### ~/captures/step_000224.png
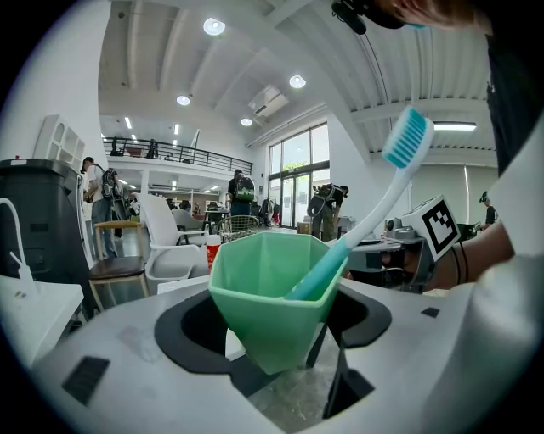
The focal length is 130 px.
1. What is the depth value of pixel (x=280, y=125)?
484 centimeters
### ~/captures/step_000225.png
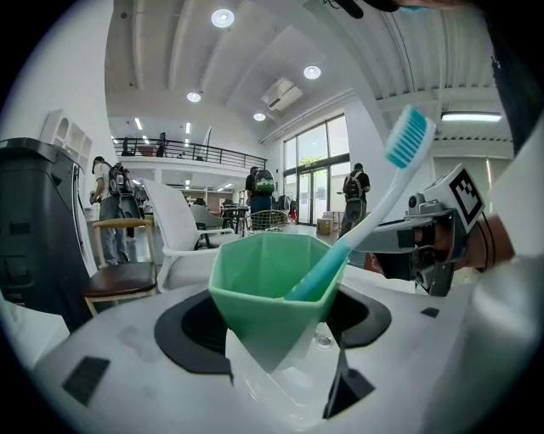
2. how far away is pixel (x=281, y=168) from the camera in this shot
588 centimeters
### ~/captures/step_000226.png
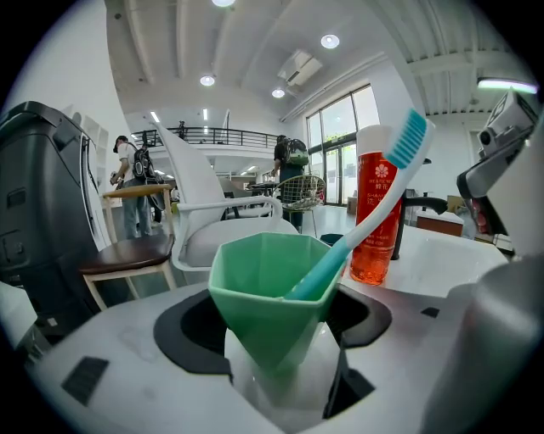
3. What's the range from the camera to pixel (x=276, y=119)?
522 centimeters
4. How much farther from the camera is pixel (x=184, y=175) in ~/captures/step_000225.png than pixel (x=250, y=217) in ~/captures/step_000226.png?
398 centimeters
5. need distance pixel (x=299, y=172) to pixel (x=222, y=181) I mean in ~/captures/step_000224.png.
359 centimeters
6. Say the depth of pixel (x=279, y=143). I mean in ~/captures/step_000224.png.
581 centimeters
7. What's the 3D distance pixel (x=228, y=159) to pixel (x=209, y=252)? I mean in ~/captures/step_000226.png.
589 centimeters
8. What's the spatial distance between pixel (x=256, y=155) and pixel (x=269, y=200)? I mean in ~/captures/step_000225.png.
517 centimeters
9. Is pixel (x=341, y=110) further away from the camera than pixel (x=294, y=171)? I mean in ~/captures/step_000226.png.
Yes
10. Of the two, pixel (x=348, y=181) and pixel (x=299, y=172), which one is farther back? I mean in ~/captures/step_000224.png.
Pixel (x=299, y=172)
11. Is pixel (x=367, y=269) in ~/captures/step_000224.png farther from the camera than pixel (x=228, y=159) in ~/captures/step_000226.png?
No
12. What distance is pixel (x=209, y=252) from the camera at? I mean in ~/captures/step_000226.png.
40 centimeters
